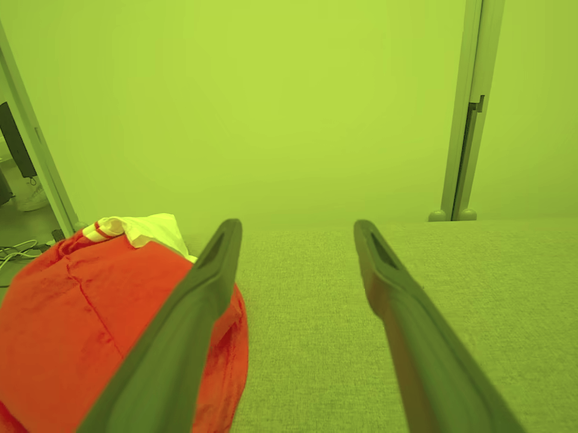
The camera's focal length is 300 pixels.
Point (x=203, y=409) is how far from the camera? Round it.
8 in
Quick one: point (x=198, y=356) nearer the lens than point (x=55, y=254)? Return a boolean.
true
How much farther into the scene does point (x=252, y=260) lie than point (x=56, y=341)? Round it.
7 in
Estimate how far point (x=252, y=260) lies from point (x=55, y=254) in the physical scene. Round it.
8 in
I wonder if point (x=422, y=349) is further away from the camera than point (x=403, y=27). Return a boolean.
false
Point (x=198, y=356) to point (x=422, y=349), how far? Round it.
2 in
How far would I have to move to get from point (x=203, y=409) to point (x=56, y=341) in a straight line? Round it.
4 in
